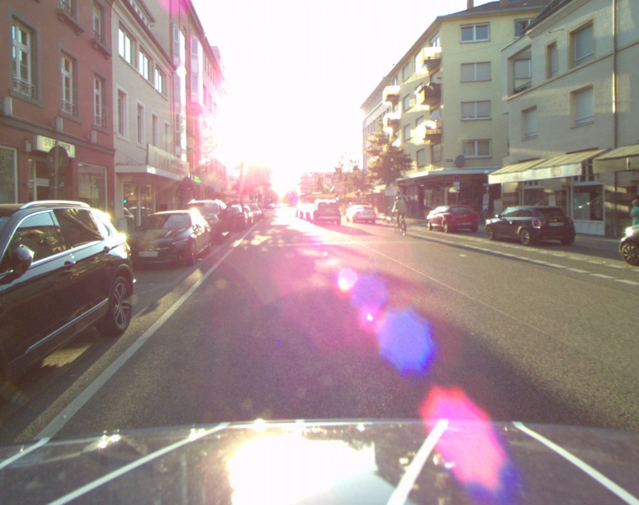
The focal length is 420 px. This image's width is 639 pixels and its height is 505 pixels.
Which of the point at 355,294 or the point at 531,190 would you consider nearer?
the point at 355,294

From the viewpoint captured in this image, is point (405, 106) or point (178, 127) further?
point (405, 106)

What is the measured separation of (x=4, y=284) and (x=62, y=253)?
1.24m

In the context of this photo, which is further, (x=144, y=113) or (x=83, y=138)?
(x=144, y=113)

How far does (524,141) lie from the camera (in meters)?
23.3

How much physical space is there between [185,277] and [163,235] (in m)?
1.63

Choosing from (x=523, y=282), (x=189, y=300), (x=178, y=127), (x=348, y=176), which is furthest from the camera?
(x=348, y=176)

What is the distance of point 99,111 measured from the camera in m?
15.2

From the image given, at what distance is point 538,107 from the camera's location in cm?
2227

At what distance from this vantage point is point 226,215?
17.6m

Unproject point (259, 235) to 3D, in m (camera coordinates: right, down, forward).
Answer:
(-3.11, -0.93, 21.54)

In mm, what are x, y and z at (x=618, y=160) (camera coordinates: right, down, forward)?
(10553, -3325, 15283)

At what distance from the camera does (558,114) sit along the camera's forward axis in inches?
800

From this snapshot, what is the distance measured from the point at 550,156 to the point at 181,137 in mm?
20902

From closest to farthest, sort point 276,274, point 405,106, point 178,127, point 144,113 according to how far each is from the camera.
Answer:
1. point 276,274
2. point 144,113
3. point 178,127
4. point 405,106

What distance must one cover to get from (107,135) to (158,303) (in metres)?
10.9

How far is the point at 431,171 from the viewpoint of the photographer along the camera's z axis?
1288 inches

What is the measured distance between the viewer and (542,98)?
21369 millimetres

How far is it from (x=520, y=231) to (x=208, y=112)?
101ft

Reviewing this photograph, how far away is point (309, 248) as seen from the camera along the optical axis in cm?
1497

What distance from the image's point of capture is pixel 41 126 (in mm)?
11136

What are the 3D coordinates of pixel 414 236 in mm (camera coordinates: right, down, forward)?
(4278, -789, 19563)

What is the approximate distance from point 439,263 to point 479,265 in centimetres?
96
